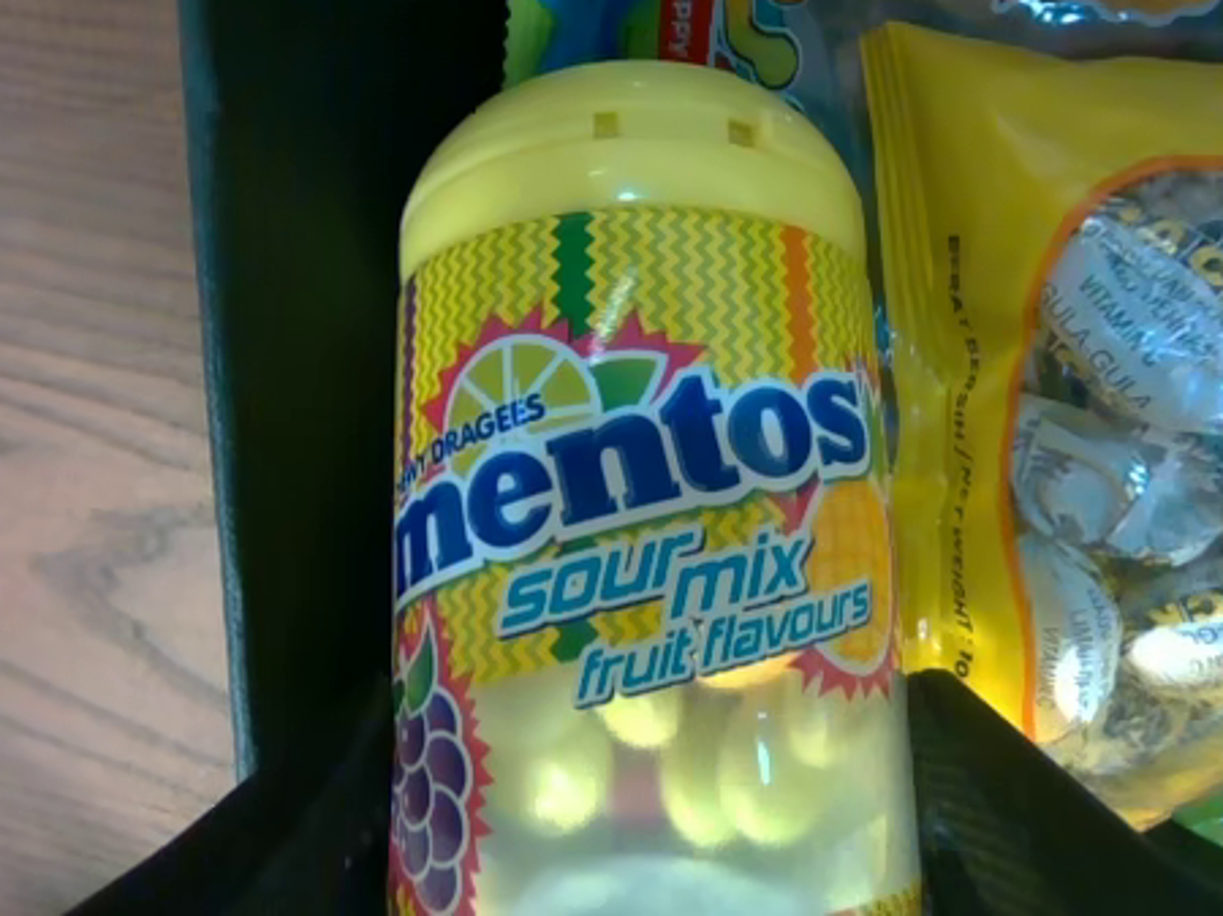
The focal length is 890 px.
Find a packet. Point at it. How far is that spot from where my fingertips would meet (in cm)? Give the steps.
Where the fingertips would meet: pixel (639, 746), depth ≈ 9.5 cm
Packet: pixel (1202, 479), depth ≈ 8.8 cm
Ahead = object depth - fingertip depth = 8.8 - 9.5 = -0.7 cm
Right of the fingertips ≈ 5.6 cm
Down from the fingertips ≈ -2.9 cm
Straight-line distance = √(ahead² + right² + down²) = √((-0.7)² + 5.6² + (-2.9)²) = 6.3 cm
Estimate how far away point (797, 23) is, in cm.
11.2
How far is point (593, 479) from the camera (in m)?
0.07
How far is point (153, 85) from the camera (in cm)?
16.4
